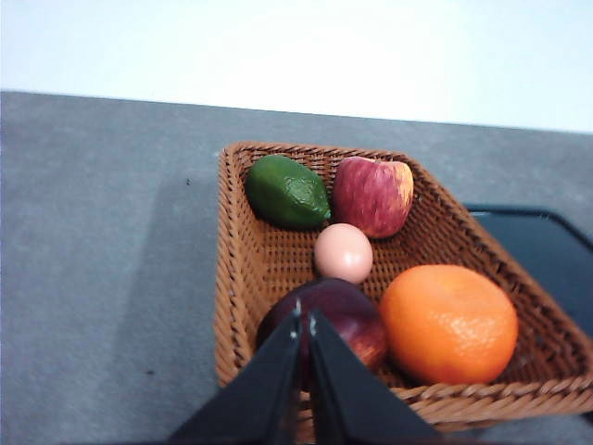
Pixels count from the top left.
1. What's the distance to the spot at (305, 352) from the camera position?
Around 4.3 inches
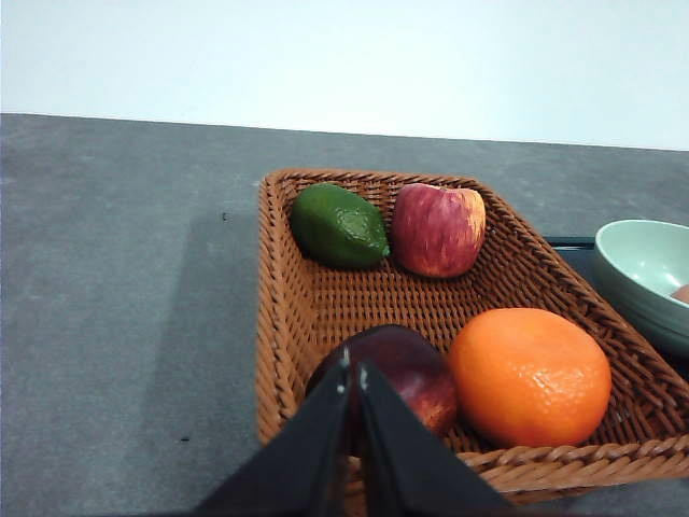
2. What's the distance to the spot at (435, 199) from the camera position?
Around 13.5 inches
